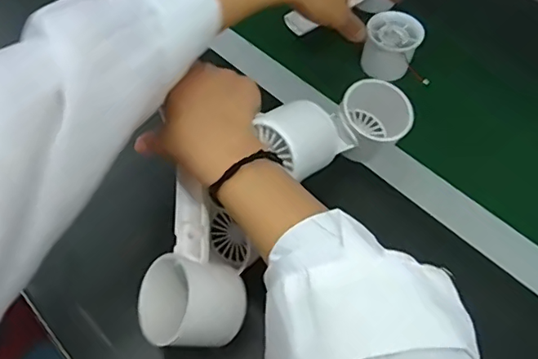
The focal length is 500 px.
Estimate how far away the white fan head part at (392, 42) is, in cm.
54.4
